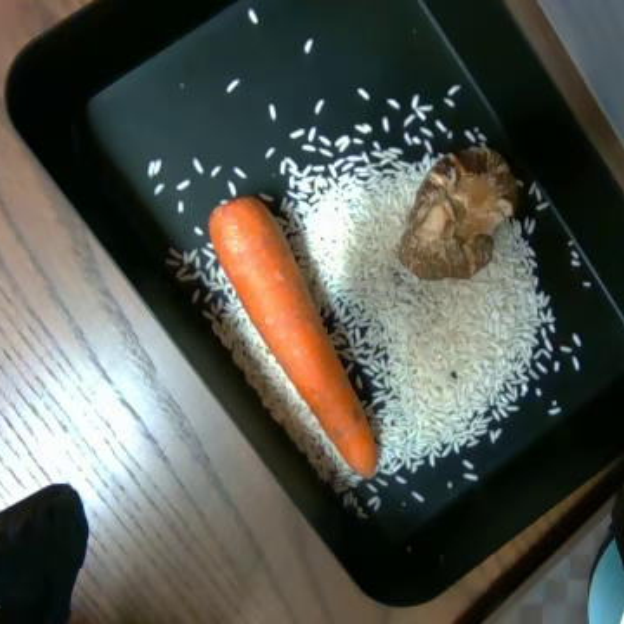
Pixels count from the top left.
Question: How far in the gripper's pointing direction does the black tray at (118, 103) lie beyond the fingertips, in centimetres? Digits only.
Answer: 19.0

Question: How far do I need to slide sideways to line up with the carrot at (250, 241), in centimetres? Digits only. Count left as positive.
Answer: +4.0

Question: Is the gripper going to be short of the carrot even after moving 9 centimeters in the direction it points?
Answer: yes

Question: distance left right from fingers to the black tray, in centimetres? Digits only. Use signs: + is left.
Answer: +10.2

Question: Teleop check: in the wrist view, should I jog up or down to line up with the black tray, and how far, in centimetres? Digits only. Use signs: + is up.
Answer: +4.7

